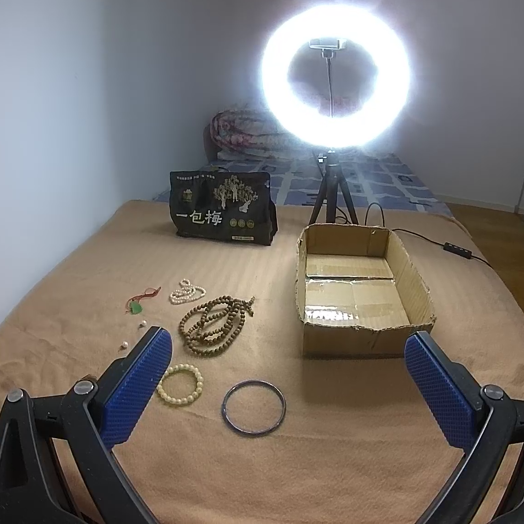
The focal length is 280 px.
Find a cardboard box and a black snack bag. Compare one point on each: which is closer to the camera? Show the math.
Cardboard box: pixel (363, 297), depth ≈ 43.0 cm
Black snack bag: pixel (210, 204), depth ≈ 58.1 cm
Depths: 43.0 < 58.1
Closer: cardboard box
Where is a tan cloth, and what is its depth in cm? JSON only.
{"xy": [358, 448], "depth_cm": 22.6}
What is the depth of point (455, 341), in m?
0.339
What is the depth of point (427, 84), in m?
1.416
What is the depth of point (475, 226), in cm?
146.8
